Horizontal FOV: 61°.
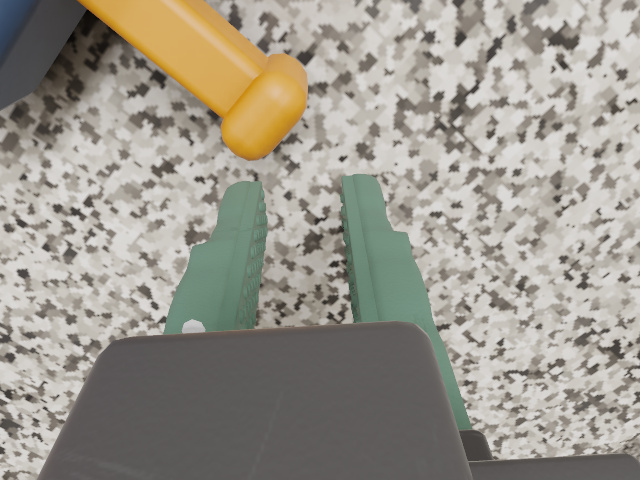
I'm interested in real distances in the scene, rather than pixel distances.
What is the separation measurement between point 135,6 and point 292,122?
53 millimetres

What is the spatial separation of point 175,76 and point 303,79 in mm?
39

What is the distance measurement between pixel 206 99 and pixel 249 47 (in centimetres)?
2.2

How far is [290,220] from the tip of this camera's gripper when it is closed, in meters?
0.064

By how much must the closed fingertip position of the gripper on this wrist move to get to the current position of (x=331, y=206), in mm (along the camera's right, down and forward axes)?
(10, -2, 60)

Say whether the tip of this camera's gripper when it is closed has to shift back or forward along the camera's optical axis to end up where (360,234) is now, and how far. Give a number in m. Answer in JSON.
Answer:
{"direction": "back", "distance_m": 0.037}

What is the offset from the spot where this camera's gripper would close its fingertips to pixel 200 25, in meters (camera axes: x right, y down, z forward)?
(-0.029, -0.049, -0.016)

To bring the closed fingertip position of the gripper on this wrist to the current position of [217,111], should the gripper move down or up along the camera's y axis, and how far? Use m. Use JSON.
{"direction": "up", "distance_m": 0.027}

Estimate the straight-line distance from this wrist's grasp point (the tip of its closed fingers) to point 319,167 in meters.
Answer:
0.055

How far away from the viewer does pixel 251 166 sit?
8.63 inches

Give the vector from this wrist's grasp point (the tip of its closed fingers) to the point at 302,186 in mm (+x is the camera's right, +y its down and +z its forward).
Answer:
(-2, -10, 55)

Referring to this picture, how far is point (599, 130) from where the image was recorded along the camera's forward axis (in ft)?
0.700

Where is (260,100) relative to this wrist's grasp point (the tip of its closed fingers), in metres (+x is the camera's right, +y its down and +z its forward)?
(-0.012, -0.028, -0.013)

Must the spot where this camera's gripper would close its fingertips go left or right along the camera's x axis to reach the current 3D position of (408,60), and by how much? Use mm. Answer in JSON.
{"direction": "right", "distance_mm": 38}

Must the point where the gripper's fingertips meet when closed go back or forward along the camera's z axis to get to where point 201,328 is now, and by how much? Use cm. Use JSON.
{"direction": "back", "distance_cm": 11.4}

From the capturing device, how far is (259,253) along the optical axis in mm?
142

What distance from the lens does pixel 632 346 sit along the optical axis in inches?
10.50

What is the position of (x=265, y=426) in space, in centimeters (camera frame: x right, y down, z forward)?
(-0.4, 1.4, 4.1)

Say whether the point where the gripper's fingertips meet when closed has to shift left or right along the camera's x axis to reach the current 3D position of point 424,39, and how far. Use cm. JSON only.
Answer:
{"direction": "right", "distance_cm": 4.3}

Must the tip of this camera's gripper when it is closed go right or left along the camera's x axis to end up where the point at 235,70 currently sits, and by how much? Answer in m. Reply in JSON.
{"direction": "left", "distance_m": 0.019}
